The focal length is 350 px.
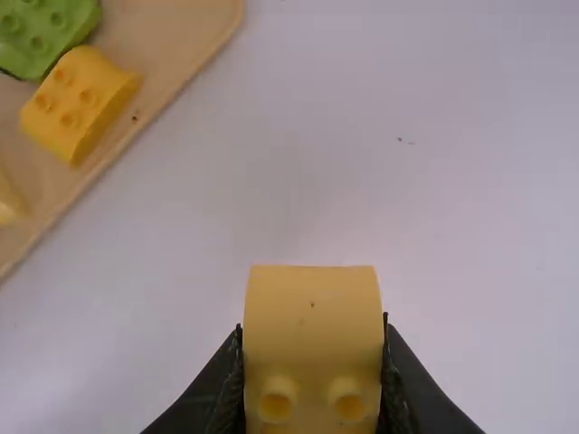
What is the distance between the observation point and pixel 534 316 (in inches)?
9.26

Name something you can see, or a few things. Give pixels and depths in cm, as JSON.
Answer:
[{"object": "green block", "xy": [44, 31], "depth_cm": 17.2}, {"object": "yellow block", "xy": [313, 313], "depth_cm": 8.0}]

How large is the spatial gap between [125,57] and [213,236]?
113mm

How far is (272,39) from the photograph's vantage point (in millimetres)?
205

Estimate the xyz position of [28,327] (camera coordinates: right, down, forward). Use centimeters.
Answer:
(-16.4, 6.5, 21.3)

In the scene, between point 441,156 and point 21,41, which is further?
point 441,156

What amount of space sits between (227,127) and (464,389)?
231 millimetres

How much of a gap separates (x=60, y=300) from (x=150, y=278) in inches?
2.22

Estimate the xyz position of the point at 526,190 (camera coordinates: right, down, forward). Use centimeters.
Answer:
(14.7, -1.9, 22.5)

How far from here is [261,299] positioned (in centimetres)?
8.2

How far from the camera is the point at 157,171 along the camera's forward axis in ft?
0.683

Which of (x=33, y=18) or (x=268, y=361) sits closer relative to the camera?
(x=268, y=361)

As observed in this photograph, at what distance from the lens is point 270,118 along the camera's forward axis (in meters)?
0.210

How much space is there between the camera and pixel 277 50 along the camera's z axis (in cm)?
20.6

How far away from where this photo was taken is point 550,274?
0.764ft

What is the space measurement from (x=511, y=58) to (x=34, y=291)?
0.324 meters

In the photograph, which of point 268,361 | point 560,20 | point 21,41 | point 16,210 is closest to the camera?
point 268,361

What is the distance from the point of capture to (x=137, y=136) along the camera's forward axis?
206mm
